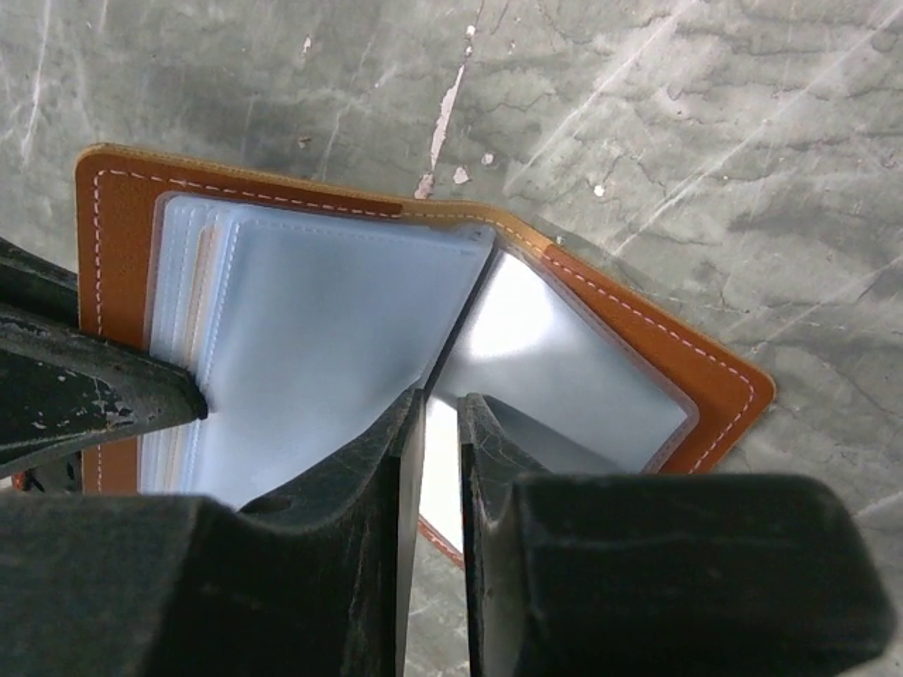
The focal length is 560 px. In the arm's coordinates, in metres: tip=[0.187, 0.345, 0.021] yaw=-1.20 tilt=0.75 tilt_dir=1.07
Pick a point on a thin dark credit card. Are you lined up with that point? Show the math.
Thin dark credit card: pixel (462, 315)
Where the gripper would land, going straight down: (462, 388)
Error right in the image ≈ 0.000 m
Error up in the image ≈ 0.022 m
Image right, in the arm's axes = (cos(yaw), sin(yaw)) = (cos(-1.20), sin(-1.20)) = (0.362, -0.932)
Image up, in the arm's axes = (-sin(yaw), cos(yaw)) = (0.932, 0.362)
Move = error right · image right + error up · image up = 0.000 · (0.362, -0.932) + 0.022 · (0.932, 0.362) = (0.021, 0.008) m
Goal = tip + move = (0.187, 0.345) + (0.021, 0.008) = (0.208, 0.353) m
Distance to move = √(0.021² + 0.008²) = 0.022 m
Lined up (within 0.02 m)? 0.022 ≥ 0.02, so no
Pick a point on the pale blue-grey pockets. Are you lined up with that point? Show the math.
Pale blue-grey pockets: pixel (326, 340)
Where the gripper would land, going straight down: (462, 388)
Error right in the image ≈ -0.028 m
Error up in the image ≈ 0.015 m
Image right, in the arm's axes = (cos(yaw), sin(yaw)) = (cos(-1.20), sin(-1.20)) = (0.362, -0.932)
Image up, in the arm's axes = (-sin(yaw), cos(yaw)) = (0.932, 0.362)
Move = error right · image right + error up · image up = -0.028 · (0.362, -0.932) + 0.015 · (0.932, 0.362) = (0.004, 0.032) m
Goal = tip + move = (0.187, 0.345) + (0.004, 0.032) = (0.191, 0.377) m
Distance to move = √(0.004² + 0.032²) = 0.032 m
Lined up (within 0.02 m)? 0.032 ≥ 0.02, so no
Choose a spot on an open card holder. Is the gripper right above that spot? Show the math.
Open card holder: pixel (129, 227)
Where the gripper would land, going straight down: (462, 388)
Error right in the image ≈ -0.057 m
Error up in the image ≈ 0.047 m
Image right, in the arm's axes = (cos(yaw), sin(yaw)) = (cos(-1.20), sin(-1.20)) = (0.362, -0.932)
Image up, in the arm's axes = (-sin(yaw), cos(yaw)) = (0.932, 0.362)
Move = error right · image right + error up · image up = -0.057 · (0.362, -0.932) + 0.047 · (0.932, 0.362) = (0.023, 0.070) m
Goal = tip + move = (0.187, 0.345) + (0.023, 0.070) = (0.210, 0.415) m
Distance to move = √(0.023² + 0.070²) = 0.074 m
Lined up (within 0.02 m)? 0.074 ≥ 0.02, so no
